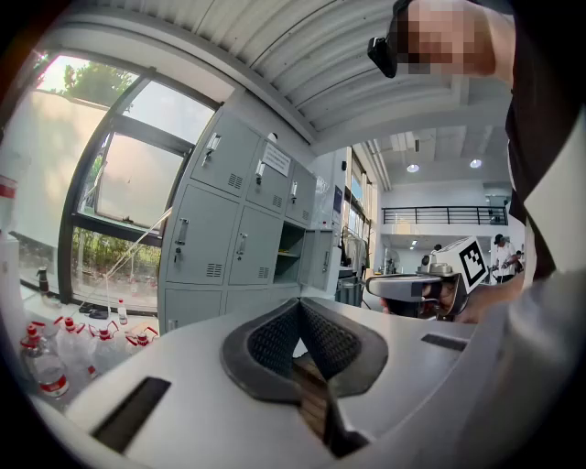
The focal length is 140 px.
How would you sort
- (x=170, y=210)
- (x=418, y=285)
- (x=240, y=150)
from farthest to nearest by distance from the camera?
(x=240, y=150) > (x=170, y=210) > (x=418, y=285)

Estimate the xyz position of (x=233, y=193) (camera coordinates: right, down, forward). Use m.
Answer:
(-0.306, -0.197, 0.645)

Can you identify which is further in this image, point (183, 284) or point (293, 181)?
point (293, 181)

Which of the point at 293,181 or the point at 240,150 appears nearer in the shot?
the point at 240,150

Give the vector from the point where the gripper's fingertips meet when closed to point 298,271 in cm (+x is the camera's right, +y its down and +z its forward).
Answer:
(2.1, 24.9, 94.8)

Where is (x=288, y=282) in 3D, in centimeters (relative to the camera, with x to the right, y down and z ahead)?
(-4.0, 36.4, 97.7)

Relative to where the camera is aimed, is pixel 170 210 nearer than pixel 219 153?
Yes

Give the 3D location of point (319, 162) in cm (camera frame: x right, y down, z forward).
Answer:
(40.4, -114.9, 209.1)

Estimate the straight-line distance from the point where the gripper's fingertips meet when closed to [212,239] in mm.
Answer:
604

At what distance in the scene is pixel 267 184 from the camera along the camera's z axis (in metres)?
0.803

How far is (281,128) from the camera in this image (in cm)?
148.0

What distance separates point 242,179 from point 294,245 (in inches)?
26.18

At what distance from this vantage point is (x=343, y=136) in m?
1.503

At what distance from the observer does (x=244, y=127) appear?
66.0cm

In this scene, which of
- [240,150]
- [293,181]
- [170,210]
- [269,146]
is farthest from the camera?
[293,181]

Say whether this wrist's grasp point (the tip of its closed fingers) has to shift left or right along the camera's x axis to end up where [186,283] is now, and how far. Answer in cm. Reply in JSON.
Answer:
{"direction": "left", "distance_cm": 47.0}

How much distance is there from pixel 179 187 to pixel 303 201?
804 millimetres

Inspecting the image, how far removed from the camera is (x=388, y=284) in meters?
0.149

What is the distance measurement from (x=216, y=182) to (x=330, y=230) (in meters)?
0.746

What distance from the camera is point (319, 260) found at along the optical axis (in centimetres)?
94.8

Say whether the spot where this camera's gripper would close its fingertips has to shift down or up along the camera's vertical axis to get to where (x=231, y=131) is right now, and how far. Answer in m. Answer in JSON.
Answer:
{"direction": "up", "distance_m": 0.597}

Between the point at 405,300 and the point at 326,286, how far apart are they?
773 millimetres

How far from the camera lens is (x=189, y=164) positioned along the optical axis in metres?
0.480

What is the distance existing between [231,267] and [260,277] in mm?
194

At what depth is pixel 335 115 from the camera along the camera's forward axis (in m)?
1.477

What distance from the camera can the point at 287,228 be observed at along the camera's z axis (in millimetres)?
1177

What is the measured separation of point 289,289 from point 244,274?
395 mm
